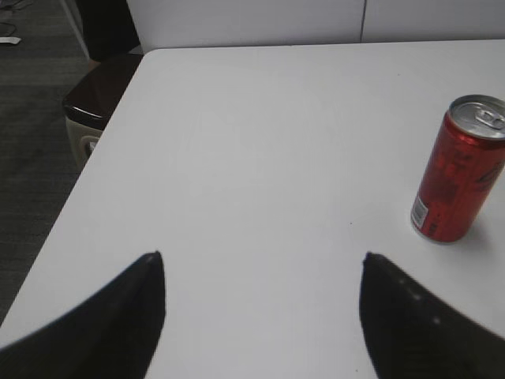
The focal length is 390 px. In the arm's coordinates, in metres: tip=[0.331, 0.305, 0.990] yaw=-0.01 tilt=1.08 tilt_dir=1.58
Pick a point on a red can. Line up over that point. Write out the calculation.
Red can: pixel (467, 159)
Going straight down, the gripper lands: below the picture
Offset right in the picture: about 0.160 m
Offset up in the picture: about 0.162 m
Picture right, in the arm's axes = (cos(yaw), sin(yaw)) = (cos(-0.01), sin(-0.01)) = (1.000, -0.010)
Picture up, in the arm's axes = (-sin(yaw), cos(yaw)) = (0.010, 1.000)
Move = offset right * picture right + offset up * picture up = 0.160 * (1.000, -0.010) + 0.162 * (0.010, 1.000) = (0.162, 0.160) m
New position = tip + move = (0.331, 0.305) + (0.162, 0.160) = (0.493, 0.465) m
Distance to move = sqrt(0.162^2 + 0.160^2) = 0.228 m
Lined up to begin with (within 0.02 m)? 0.228 >= 0.02, so no
